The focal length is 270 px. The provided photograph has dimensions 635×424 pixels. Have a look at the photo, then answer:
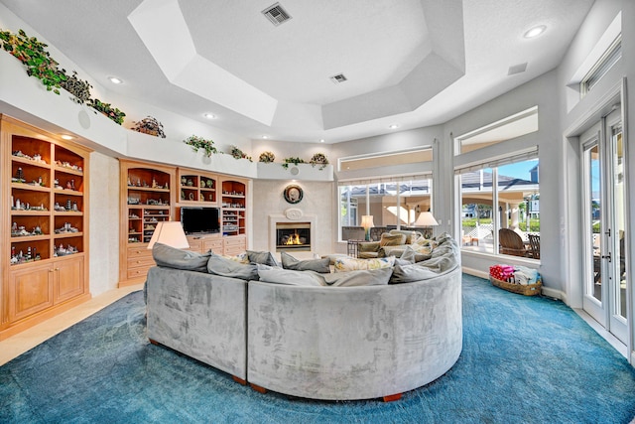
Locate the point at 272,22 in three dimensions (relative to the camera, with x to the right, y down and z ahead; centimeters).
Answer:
(-60, -253, 362)

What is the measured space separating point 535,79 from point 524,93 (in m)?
0.23

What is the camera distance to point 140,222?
17.2 feet

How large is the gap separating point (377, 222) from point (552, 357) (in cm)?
551

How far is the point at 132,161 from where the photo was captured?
197 inches

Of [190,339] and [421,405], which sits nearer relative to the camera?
[421,405]

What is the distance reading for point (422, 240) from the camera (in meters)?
4.62

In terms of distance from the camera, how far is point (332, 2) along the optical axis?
3.26 meters

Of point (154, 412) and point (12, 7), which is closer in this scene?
point (154, 412)

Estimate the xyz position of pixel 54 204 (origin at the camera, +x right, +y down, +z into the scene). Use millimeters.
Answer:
(-3556, -107, 3654)

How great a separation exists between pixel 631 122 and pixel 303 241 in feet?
22.0

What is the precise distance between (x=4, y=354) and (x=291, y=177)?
5975 mm

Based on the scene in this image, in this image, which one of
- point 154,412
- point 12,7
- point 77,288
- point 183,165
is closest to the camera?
point 154,412

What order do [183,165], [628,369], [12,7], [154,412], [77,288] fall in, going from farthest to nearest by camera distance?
1. [183,165]
2. [77,288]
3. [12,7]
4. [628,369]
5. [154,412]

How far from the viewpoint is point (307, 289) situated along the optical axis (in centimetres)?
184

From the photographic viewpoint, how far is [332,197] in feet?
26.6

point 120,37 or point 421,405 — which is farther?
point 120,37

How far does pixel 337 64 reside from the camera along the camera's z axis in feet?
15.2

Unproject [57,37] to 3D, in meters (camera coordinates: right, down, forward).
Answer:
(-3.23, -2.16, 3.35)

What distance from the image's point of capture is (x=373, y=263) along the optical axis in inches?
87.5

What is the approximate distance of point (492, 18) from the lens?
9.55ft

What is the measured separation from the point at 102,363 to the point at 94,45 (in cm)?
375

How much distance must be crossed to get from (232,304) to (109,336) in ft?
6.05
